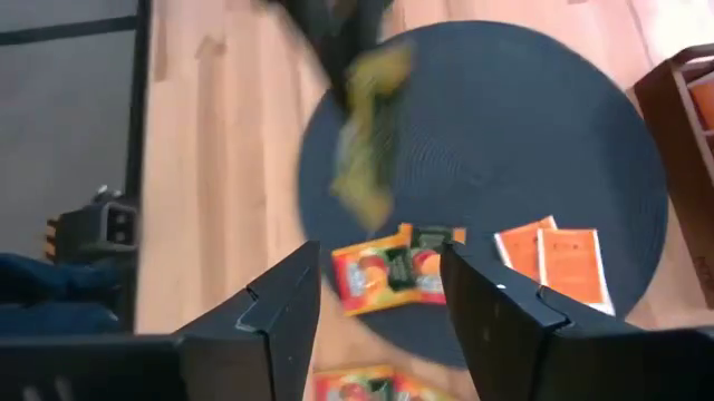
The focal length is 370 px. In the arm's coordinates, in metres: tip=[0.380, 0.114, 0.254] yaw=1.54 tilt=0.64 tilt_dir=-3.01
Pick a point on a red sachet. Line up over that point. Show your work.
Red sachet: at (388, 271)
Going straight down, the gripper lands at: (397, 288)
Offset right in the image: about -0.009 m
Offset up in the image: about 0.017 m
Image right, in the arm's axes = (cos(yaw), sin(yaw)) = (cos(1.54), sin(1.54)) = (0.031, 1.000)
Image up, in the arm's axes = (-sin(yaw), cos(yaw)) = (-1.000, 0.031)
Move = offset right * image right + offset up * image up = -0.009 * (0.031, 1.000) + 0.017 * (-1.000, 0.031) = (-0.017, -0.008) m
Goal = tip + move = (0.380, 0.114) + (-0.017, -0.008) = (0.363, 0.106) m
Length of the move = sqrt((-0.017)^2 + (-0.008)^2) = 0.019 m
Lined up already (within 0.02 m)? 0.019 < 0.02, so yes
